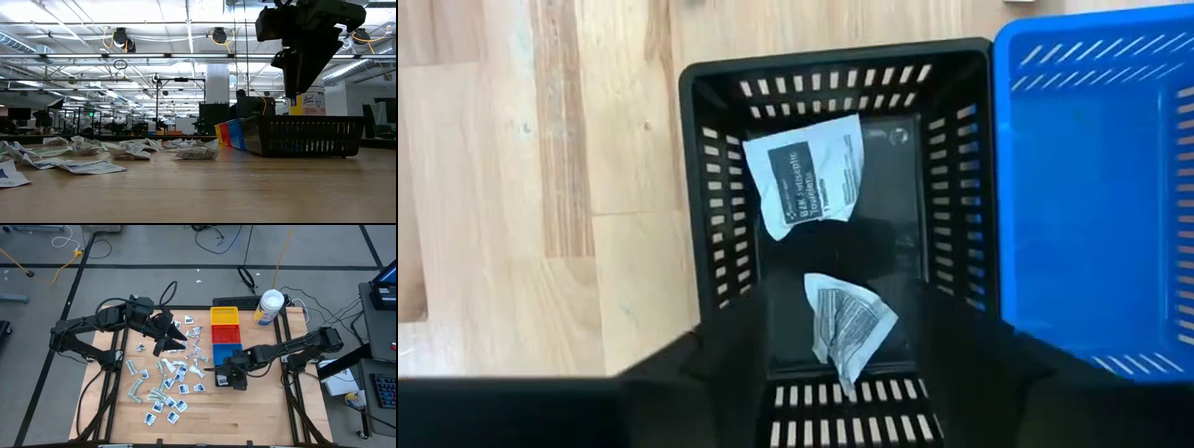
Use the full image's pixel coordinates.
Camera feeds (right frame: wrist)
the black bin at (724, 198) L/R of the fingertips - Left.
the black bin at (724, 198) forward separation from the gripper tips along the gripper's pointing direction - 2.5 inches.
